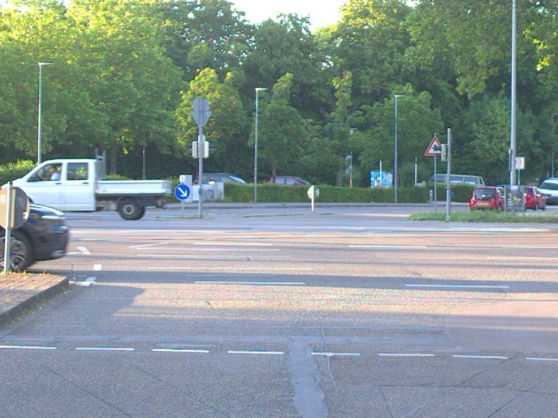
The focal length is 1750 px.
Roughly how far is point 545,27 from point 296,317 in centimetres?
5482

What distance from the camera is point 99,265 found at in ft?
93.1

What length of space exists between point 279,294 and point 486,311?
11.3ft

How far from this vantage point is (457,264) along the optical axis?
2935cm

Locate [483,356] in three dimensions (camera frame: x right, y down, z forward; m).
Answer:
(1.90, 1.36, 16.24)

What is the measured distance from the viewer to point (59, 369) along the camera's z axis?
14.3 m

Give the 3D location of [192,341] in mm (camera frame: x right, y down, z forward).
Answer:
(-826, 1255, 16796)

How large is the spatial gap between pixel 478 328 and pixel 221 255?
1230 centimetres

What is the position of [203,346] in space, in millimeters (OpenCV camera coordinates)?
(-709, 1286, 16506)

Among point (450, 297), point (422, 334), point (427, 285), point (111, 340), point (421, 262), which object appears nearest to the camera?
point (111, 340)

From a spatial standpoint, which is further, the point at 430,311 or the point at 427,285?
the point at 427,285

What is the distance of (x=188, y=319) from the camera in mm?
19268

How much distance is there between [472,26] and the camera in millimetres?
68501

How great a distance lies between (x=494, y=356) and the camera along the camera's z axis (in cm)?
1627

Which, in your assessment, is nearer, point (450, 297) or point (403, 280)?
point (450, 297)

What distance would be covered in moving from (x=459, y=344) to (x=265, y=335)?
1943mm

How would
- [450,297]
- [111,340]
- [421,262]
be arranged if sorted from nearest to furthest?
[111,340], [450,297], [421,262]

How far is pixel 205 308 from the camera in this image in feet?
67.9

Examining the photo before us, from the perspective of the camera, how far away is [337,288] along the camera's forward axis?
80.2 ft

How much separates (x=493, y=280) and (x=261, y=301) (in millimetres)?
5623

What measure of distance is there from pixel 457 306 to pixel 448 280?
13.6ft

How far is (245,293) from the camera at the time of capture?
76.7 feet

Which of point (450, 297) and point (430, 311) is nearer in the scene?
point (430, 311)
